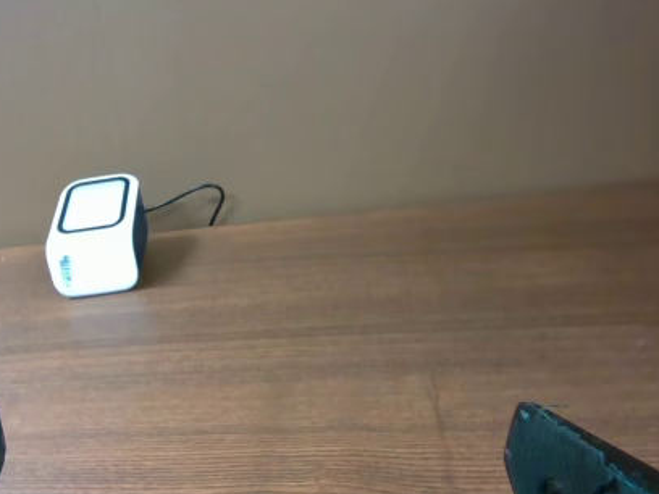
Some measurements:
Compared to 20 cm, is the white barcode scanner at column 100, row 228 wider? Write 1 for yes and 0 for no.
0
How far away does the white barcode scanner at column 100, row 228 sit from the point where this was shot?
It's roughly 0.523 m from the lens.
